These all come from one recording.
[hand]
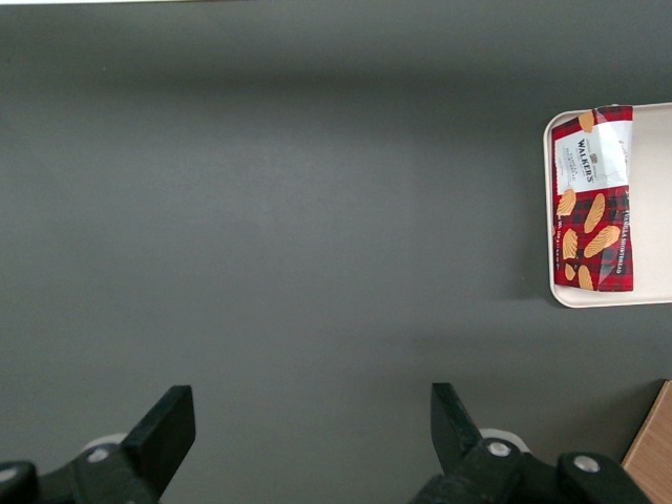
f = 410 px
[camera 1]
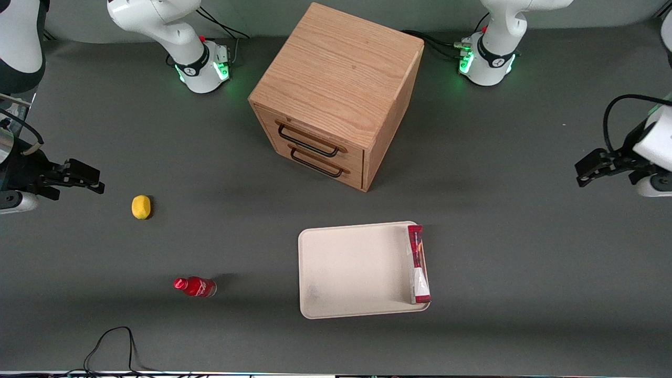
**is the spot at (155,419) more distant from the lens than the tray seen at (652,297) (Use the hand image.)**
no

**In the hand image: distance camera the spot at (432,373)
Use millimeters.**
about 585 millimetres

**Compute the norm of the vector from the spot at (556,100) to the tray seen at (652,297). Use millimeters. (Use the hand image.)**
about 301 millimetres

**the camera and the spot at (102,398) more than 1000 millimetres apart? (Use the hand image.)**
no

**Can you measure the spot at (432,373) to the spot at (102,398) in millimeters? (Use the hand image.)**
about 503 millimetres

